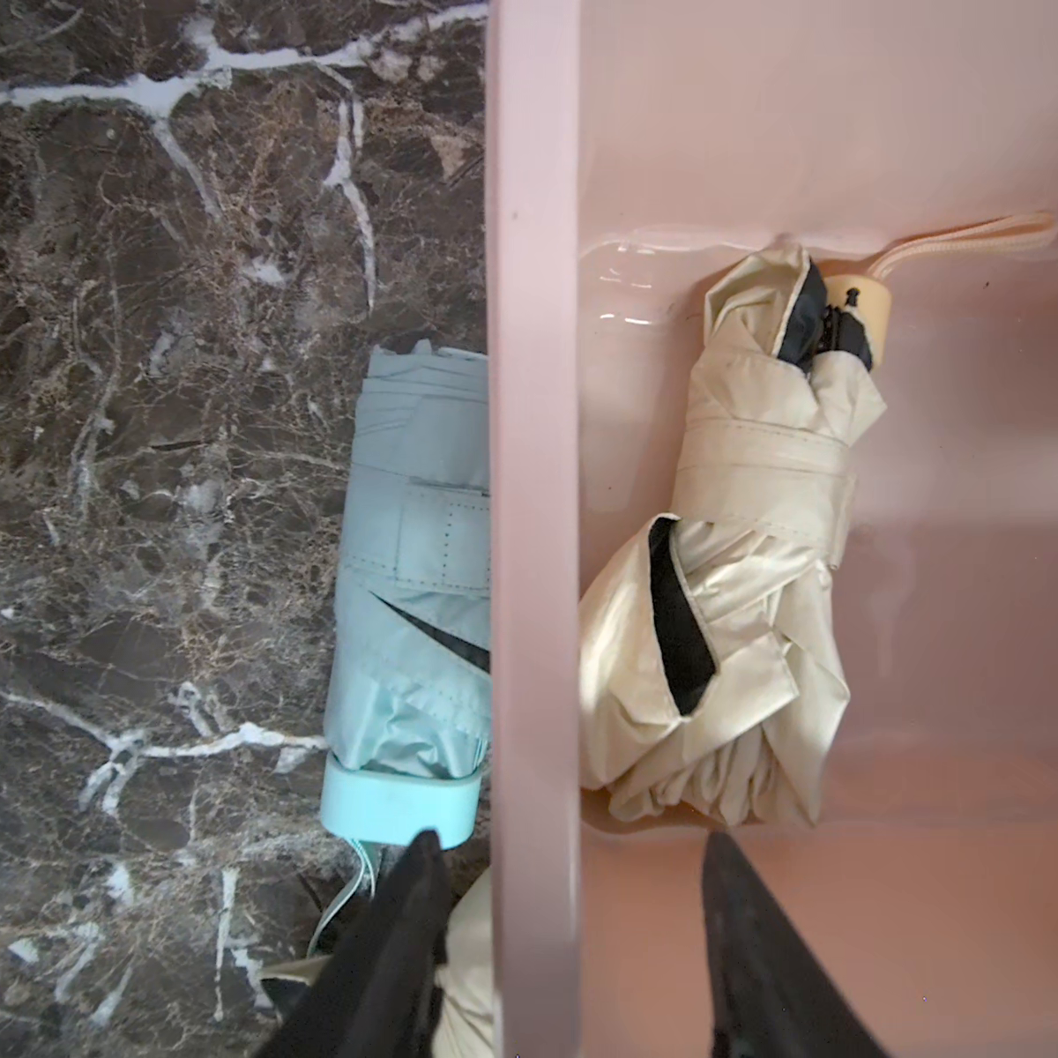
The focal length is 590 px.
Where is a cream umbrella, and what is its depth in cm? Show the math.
Pixel: (711, 674)
Opposite edges: (657, 814), (885, 252)
Size in pixels = √((885 − 657)² + (814 − 252)²) = 606 px
True size ≈ 17.7 cm
Distance = focal length × true size / size in pixels = 590 × 17.7 / 606 = 17.2 cm
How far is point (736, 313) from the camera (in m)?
0.184
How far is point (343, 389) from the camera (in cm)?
22.2
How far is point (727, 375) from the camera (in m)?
0.181
